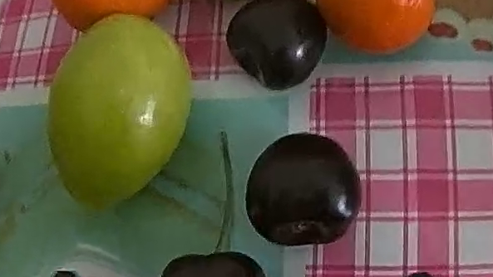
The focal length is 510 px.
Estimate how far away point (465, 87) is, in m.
0.136
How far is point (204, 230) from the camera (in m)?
0.143
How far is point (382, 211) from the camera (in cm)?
13.4
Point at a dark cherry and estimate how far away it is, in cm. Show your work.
Location: (303, 192)
Opposite edges: (246, 189), (360, 189)
Span in the image = 360 - 246 = 114 px
Physical span ~ 2.8 cm
Distance from the camera = focal length * physical span / span in the image = 510 * 2.8 / 114 = 12.5 cm
